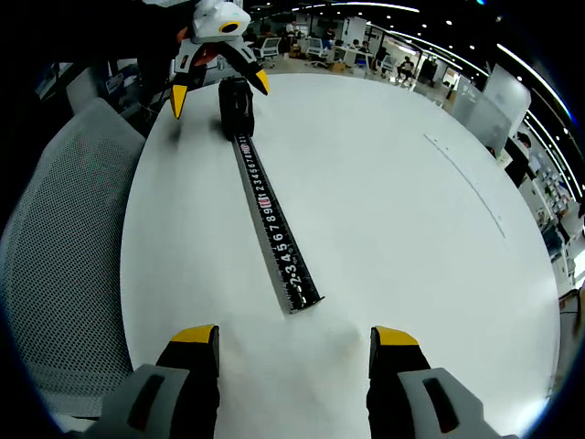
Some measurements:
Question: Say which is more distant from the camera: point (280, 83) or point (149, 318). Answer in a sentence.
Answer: That would be point (280, 83).

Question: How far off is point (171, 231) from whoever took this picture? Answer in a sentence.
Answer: The depth is 168 millimetres.

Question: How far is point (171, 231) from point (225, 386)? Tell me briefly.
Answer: Straight line: 151 millimetres.

